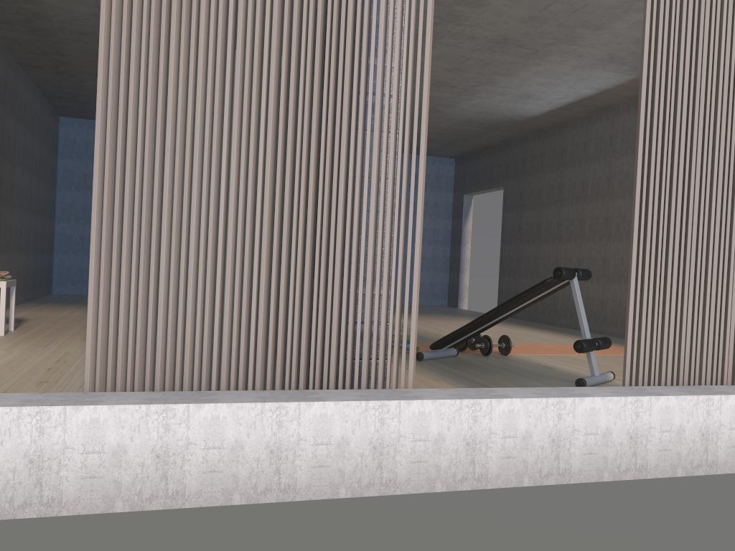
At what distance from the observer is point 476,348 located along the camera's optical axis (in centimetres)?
547

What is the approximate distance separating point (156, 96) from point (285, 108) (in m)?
0.42

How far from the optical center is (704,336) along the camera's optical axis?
8.88ft

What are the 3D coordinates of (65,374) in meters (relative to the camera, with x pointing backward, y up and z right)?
(-3.58, -0.55, -1.70)

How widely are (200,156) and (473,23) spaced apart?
3.95 meters

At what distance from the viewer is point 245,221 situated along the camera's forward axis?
84.9 inches

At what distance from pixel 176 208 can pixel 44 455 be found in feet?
2.70

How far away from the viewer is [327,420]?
79.1 inches

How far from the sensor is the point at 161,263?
205cm

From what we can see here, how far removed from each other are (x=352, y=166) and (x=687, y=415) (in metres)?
1.59

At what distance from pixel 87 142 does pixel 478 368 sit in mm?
8049

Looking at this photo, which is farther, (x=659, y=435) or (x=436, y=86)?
(x=436, y=86)

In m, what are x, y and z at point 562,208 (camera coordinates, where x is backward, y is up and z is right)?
(-8.58, 0.90, 2.63)

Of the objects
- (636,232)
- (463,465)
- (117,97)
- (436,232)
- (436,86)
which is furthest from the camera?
(436,232)

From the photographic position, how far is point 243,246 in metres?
2.15

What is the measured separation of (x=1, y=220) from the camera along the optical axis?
6.77 m

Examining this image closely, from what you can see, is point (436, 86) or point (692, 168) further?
point (436, 86)

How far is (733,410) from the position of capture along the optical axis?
2.50 metres

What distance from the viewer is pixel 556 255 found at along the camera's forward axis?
8660 millimetres

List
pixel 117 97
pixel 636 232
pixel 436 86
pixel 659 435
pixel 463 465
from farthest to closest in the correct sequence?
pixel 436 86, pixel 636 232, pixel 659 435, pixel 463 465, pixel 117 97

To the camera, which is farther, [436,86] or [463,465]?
[436,86]

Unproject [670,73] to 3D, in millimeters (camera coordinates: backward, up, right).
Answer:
(-2612, 829, 1241)

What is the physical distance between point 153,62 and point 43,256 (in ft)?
26.8
